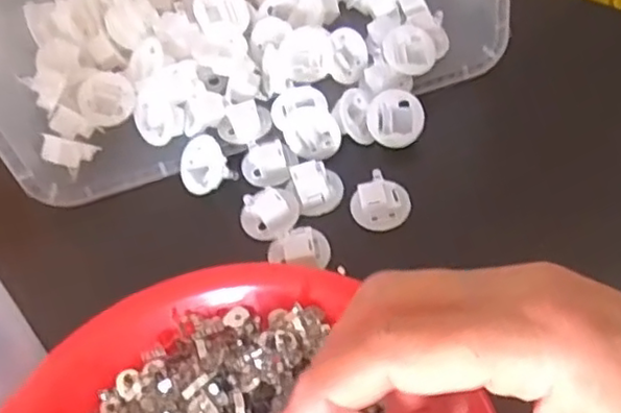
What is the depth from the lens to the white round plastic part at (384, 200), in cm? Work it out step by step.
Edges: (357, 186), (405, 221)
Actual span across the line of sight: about 3.3 cm
Span in the image = sqrt((405 - 357)^2 + (221 - 186)^2) = 59 px
Focal length: about 670 px
Depth = focal length * actual span / span in the image = 670 * 3.3 / 59 = 37.5 cm
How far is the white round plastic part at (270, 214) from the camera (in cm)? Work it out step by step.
Edges: (240, 214), (299, 214)
Actual span across the line of sight: about 3.3 cm
Span in the image = 299 - 240 = 59 px
Depth = focal length * actual span / span in the image = 670 * 3.3 / 59 = 37.5 cm
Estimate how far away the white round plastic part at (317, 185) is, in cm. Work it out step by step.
Edges: (314, 160), (314, 216)
Actual span across the line of sight: about 3.2 cm
Span in the image = 216 - 160 = 56 px
Depth = focal length * actual span / span in the image = 670 * 3.2 / 56 = 38.3 cm
